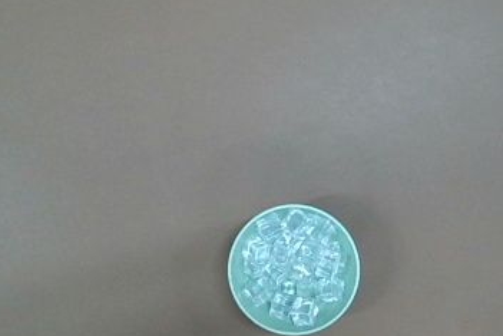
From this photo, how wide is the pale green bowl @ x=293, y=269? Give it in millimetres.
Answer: 137 mm
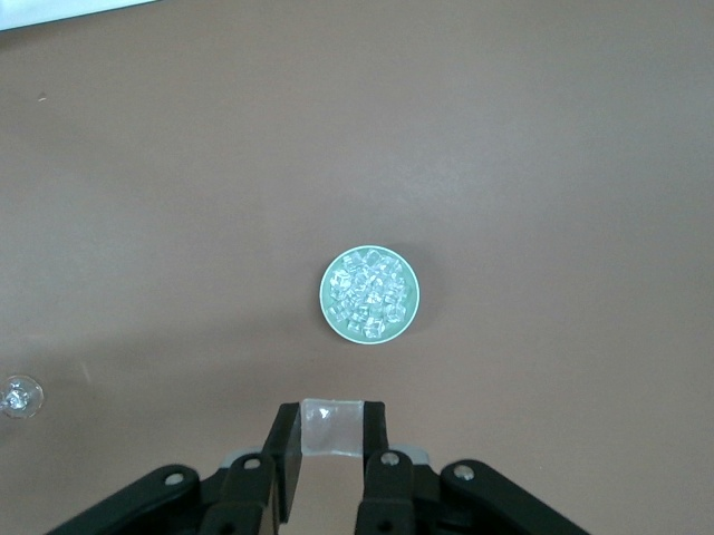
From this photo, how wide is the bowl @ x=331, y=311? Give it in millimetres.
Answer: 136 mm
